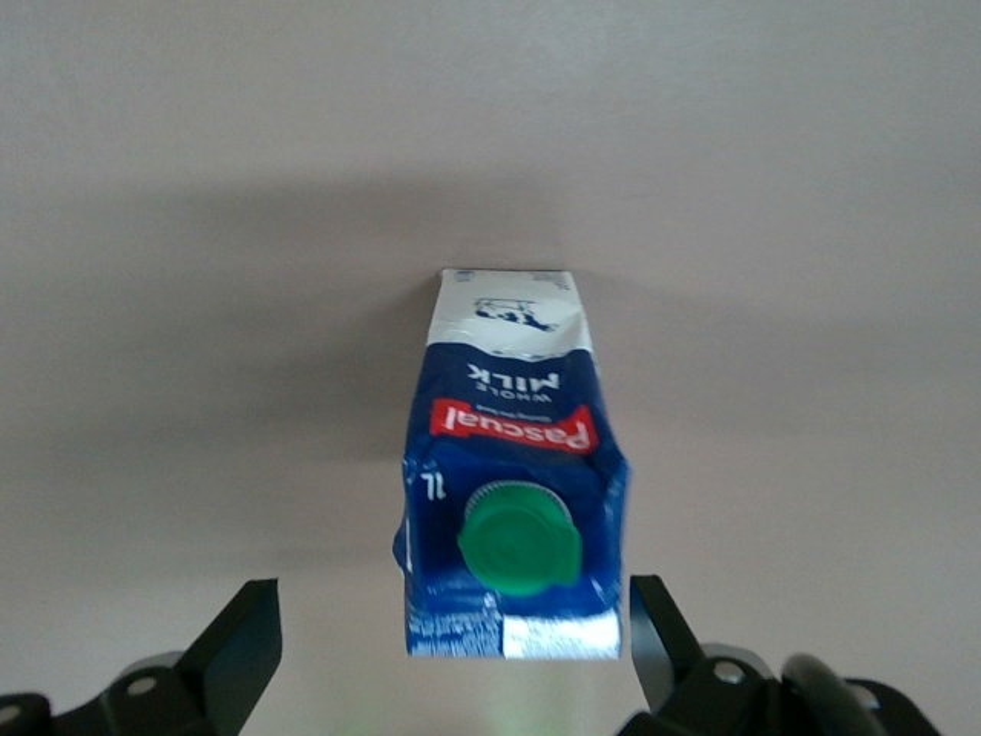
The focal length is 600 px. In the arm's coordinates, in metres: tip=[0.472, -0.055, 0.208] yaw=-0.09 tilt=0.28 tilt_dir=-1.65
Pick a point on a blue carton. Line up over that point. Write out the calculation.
Blue carton: at (514, 499)
Where the gripper would land: (457, 552)
Offset right in the image ≈ 0.018 m
Offset up in the image ≈ 0.017 m
Image right, in the arm's axes = (cos(yaw), sin(yaw)) = (cos(-0.09), sin(-0.09)) = (0.996, -0.090)
Image up, in the arm's axes = (-sin(yaw), cos(yaw)) = (0.090, 0.996)
Move = offset right × image right + offset up × image up = 0.018 × (0.996, -0.090) + 0.017 × (0.090, 0.996) = (0.019, 0.015) m
Target = tip + move = (0.472, -0.055) + (0.019, 0.015) = (0.491, -0.040) m
Length of the move = √(0.019² + 0.015²) = 0.024 m
Lined up before moving (within 0.02 m)? 0.024 ≥ 0.02, so no
